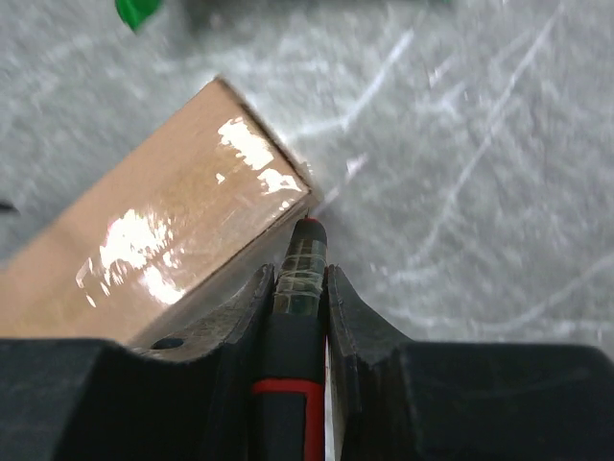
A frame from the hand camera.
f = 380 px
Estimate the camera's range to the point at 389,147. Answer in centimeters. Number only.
32.9
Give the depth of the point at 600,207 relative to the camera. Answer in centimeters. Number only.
32.2
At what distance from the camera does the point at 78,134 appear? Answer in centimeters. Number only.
34.2
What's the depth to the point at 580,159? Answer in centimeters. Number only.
32.1
